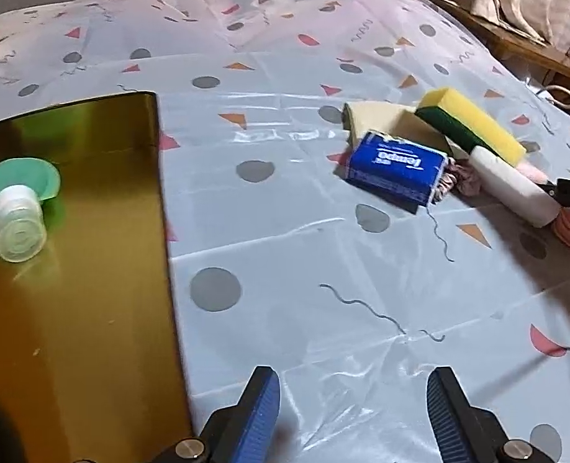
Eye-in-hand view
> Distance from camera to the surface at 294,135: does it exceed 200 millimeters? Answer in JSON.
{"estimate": true}
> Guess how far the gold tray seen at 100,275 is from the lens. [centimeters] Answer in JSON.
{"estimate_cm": 21.8}
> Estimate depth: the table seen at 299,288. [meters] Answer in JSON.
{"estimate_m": 0.231}
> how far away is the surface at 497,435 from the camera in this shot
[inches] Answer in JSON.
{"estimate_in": 2.7}
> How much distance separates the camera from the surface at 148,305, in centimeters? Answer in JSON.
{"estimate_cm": 20.9}
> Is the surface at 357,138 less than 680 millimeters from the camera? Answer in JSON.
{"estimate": true}
